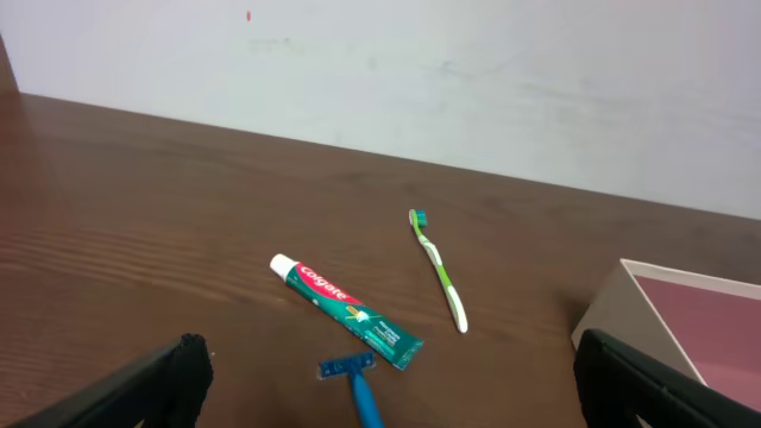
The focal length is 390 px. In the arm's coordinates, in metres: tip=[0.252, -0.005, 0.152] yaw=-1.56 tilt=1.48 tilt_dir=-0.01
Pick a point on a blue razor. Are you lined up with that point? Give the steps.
Blue razor: at (358, 388)
Where the gripper would land if lowered straight down: below the picture
Error right in the picture ≈ 0.012 m
Error up in the picture ≈ 0.090 m
Picture right, in the arm's axes = (cos(yaw), sin(yaw)) = (cos(-1.56), sin(-1.56)) = (0.011, -1.000)
Picture up, in the arm's axes = (-sin(yaw), cos(yaw)) = (1.000, 0.011)
Move = error right * picture right + error up * picture up = 0.012 * (0.011, -1.000) + 0.090 * (1.000, 0.011) = (0.090, -0.011) m
New position = tip + move = (0.252, -0.005) + (0.090, -0.011) = (0.342, -0.016) m
Distance to move = sqrt(0.090^2 + (-0.011)^2) = 0.091 m
Lined up (within 0.02 m)? 0.091 >= 0.02, so no
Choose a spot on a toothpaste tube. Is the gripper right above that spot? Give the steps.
Toothpaste tube: at (344, 312)
Where the gripper would land if lowered straight down: below the picture
Error right in the picture ≈ -0.002 m
Error up in the picture ≈ 0.157 m
Picture right, in the arm's axes = (cos(yaw), sin(yaw)) = (cos(-1.56), sin(-1.56)) = (0.011, -1.000)
Picture up, in the arm's axes = (-sin(yaw), cos(yaw)) = (1.000, 0.011)
Move = error right * picture right + error up * picture up = -0.002 * (0.011, -1.000) + 0.157 * (1.000, 0.011) = (0.157, 0.004) m
New position = tip + move = (0.252, -0.005) + (0.157, 0.004) = (0.409, -0.001) m
Distance to move = sqrt(0.157^2 + 0.004^2) = 0.157 m
Lined up (within 0.02 m)? 0.157 >= 0.02, so no
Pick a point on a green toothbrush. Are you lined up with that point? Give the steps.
Green toothbrush: at (439, 269)
Where the gripper would land if lowered straight down: below the picture
Error right in the picture ≈ 0.084 m
Error up in the picture ≈ 0.231 m
Picture right, in the arm's axes = (cos(yaw), sin(yaw)) = (cos(-1.56), sin(-1.56)) = (0.011, -1.000)
Picture up, in the arm's axes = (-sin(yaw), cos(yaw)) = (1.000, 0.011)
Move = error right * picture right + error up * picture up = 0.084 * (0.011, -1.000) + 0.231 * (1.000, 0.011) = (0.232, -0.081) m
New position = tip + move = (0.252, -0.005) + (0.232, -0.081) = (0.484, -0.086) m
Distance to move = sqrt(0.232^2 + (-0.081)^2) = 0.246 m
Lined up (within 0.02 m)? 0.246 >= 0.02, so no
